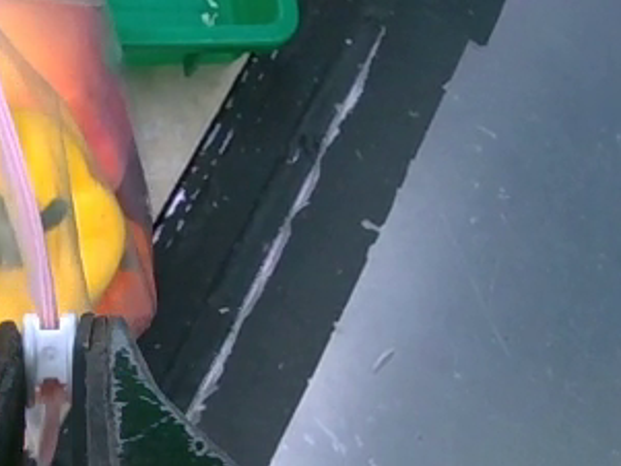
The point at (118, 405): less than 1.7 in from camera? No
Find the depth of the point at (77, 15). Answer in a sentence. Looking through the camera, the point at (77, 15) is about 9.7 in away.
How far back from the lens is the point at (149, 11)? Answer in a sentence. From where the picture was taken, the point at (149, 11) is about 19.8 in away.
What is the Euclidean distance between the point at (118, 405) and the point at (50, 40)? Answer in a sentence. Between the point at (118, 405) and the point at (50, 40), the distance is 6.3 in.
